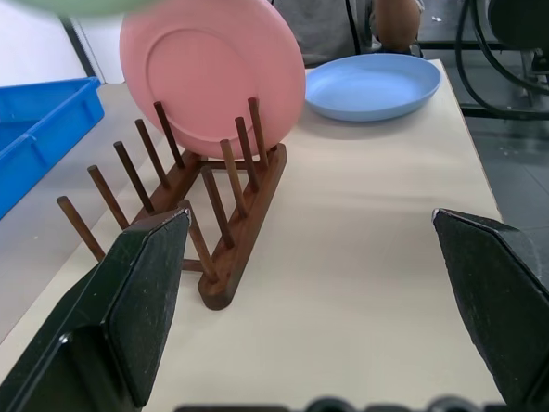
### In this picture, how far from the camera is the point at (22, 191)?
Around 17.7 in.

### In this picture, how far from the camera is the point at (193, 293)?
Around 11.6 in.

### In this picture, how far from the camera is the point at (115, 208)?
Around 12.7 in.

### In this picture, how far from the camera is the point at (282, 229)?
Around 13.2 in.

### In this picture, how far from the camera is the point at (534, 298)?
Around 2.5 in.

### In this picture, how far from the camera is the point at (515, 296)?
Around 2.7 in.

